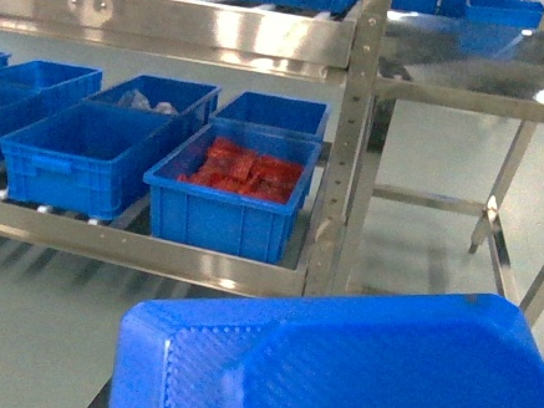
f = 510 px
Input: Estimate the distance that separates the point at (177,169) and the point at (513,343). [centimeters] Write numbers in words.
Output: One hundred twenty-five centimetres.
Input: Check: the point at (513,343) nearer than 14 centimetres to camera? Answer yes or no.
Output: Yes.
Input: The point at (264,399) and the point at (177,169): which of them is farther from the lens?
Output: The point at (177,169).
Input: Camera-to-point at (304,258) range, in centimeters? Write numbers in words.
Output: One hundred nineteen centimetres.
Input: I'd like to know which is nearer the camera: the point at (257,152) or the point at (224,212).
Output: The point at (224,212).
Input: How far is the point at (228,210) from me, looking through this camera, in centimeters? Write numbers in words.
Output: One hundred twelve centimetres.
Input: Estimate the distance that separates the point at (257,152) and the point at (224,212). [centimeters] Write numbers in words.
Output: Forty-three centimetres.
